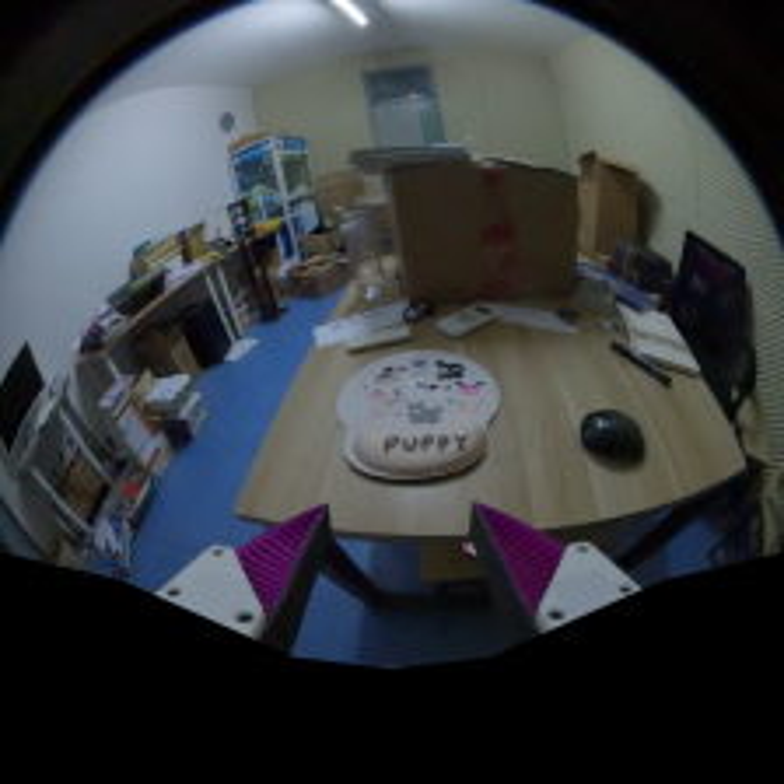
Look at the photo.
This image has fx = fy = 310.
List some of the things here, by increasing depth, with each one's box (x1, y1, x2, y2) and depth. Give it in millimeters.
black computer mouse: [581, 410, 644, 462]; 295 mm
black pen: [612, 343, 672, 385]; 391 mm
cardboard box: [385, 161, 578, 304]; 547 mm
white calculator: [438, 304, 494, 336]; 569 mm
white paper sheet: [483, 301, 578, 336]; 599 mm
white paper sheet: [315, 301, 406, 346]; 628 mm
clear plastic bottle: [340, 210, 385, 301]; 645 mm
cardboard box: [133, 326, 200, 382]; 1650 mm
cardboard box: [175, 224, 210, 262]; 1872 mm
cardboard box: [290, 259, 350, 298]; 2654 mm
cardboard box: [315, 168, 364, 228]; 2730 mm
cardboard box: [301, 234, 332, 256]; 2984 mm

